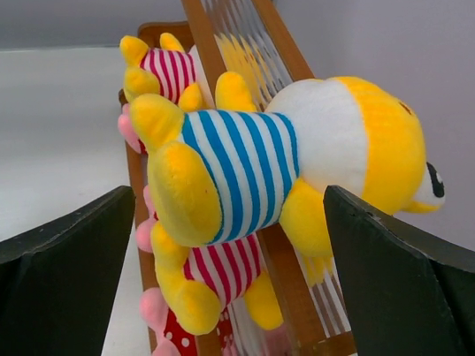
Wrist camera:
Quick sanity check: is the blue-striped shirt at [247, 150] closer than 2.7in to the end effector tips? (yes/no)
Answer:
Yes.
